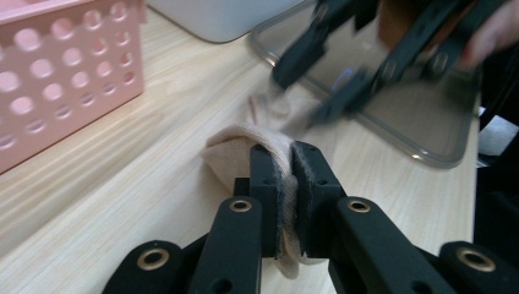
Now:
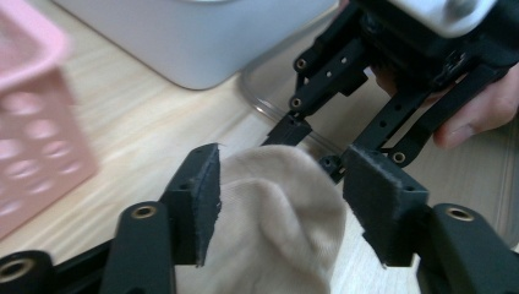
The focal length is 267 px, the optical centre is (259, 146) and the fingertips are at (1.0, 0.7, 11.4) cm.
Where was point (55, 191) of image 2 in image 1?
[117, 100]
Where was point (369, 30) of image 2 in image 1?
out of view
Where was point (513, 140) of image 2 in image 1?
[468, 96]
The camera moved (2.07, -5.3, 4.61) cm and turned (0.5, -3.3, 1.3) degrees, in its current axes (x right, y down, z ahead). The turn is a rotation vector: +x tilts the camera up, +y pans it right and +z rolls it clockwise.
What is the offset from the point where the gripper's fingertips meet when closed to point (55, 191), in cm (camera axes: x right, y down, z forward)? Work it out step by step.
Match in image 1: (117, 100)
Lens distortion: small
Corrected for the turn = (117, 100) rotated by (-0.5, 3.3, -1.3) degrees = (135, 107)
Parallax in y = 107 - 191 = -84 px
Pixels from centre = 107 - 146 = -39 px
Depth = (focal length * move down - pixels from centre * move ahead) / parallax = (267 * (-5.3) - (-39) * 4.61) / (-84) = (-1415.1 - (-179.79)) / (-84) = -1235.31 / (-84) = 14.7 cm
Right of the camera: about -11.4 cm
Down from the camera: about 2.5 cm
Offset = (right, down, depth) - fingertips = (-11.4, 2.5, 14.7) - (1.0, 0.7, 11.4) = (-12.4, 1.8, 3.3) cm
Is that point where the fingertips would close? no
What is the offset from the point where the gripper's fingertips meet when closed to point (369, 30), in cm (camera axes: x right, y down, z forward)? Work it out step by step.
Match in image 1: out of view, so can't triangulate
Depth by eye: about 13.0 cm
Right of the camera = (x - centre x) * depth / focal length = (369 - 259) * 13.0 / 267 = 5.4 cm
Down from the camera = (y - centre y) * depth / focal length = (30 - 146) * 13.0 / 267 = -5.6 cm
Offset = (right, down, depth) - fingertips = (5.4, -5.6, 13.0) - (1.0, 0.7, 11.4) = (4.4, -6.3, 1.6) cm
Is that point where the fingertips would close? no
